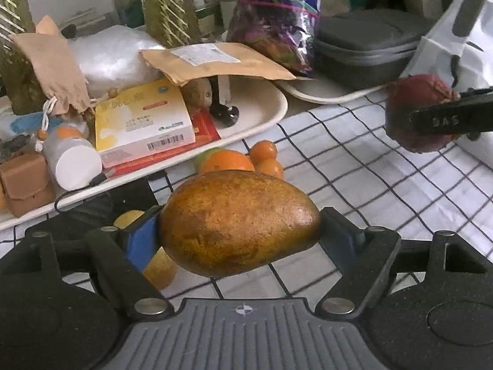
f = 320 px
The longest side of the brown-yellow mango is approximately 2.7 inches.
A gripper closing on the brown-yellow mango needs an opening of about 1.8 inches.
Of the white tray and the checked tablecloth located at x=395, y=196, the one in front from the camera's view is the checked tablecloth.
